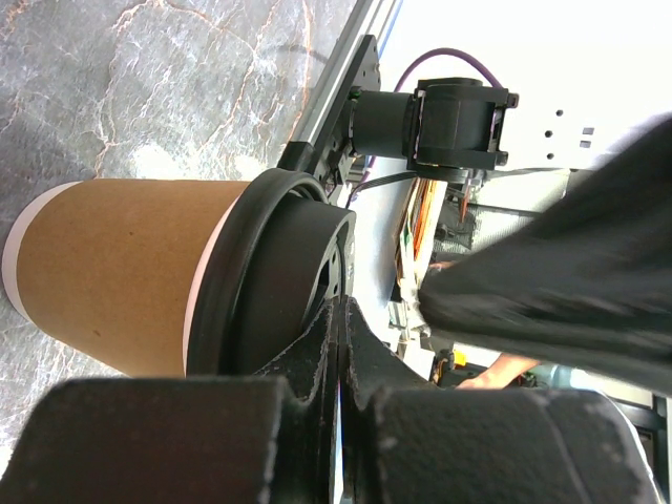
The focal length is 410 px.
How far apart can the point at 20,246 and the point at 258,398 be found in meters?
0.14

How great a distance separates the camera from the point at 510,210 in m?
4.23

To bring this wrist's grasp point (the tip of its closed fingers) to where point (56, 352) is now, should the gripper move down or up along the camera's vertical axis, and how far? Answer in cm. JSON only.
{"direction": "down", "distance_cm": 2.1}

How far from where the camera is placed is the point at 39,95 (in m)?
0.14

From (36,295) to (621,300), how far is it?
0.521 feet

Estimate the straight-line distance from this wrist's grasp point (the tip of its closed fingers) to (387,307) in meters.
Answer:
0.67

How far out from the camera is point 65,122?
151mm

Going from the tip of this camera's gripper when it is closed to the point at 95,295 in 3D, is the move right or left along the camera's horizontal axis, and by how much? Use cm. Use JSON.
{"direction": "left", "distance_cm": 6.8}

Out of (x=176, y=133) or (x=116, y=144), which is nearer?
(x=116, y=144)

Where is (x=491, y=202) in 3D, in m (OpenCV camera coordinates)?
(1.559, -0.534, 4.273)

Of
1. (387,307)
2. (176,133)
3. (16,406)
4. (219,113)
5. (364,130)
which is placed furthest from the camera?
(387,307)

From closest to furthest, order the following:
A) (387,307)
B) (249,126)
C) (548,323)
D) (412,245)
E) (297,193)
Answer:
(548,323), (297,193), (249,126), (412,245), (387,307)

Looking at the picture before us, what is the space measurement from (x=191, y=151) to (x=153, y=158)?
0.088 ft

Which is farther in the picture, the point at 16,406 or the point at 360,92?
the point at 360,92

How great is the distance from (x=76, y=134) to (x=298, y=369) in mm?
137

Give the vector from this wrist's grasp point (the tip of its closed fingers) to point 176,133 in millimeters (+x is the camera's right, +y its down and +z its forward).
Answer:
(-81, -79, 56)

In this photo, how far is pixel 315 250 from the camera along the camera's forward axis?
0.11 m

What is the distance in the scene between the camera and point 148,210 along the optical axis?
11.7 cm

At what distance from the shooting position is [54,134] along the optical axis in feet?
0.48

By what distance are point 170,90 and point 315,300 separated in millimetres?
140

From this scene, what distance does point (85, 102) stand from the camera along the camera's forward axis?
15.7 cm

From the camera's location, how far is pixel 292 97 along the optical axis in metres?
0.31

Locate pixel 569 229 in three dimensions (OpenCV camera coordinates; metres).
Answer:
(0.049, -0.005, 0.089)

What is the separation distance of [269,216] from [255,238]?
0.01 meters

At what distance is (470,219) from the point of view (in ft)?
14.10

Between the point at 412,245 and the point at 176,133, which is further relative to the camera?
the point at 412,245

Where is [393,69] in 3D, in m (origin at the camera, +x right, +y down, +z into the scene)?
(0.069, -0.249, 0.555)
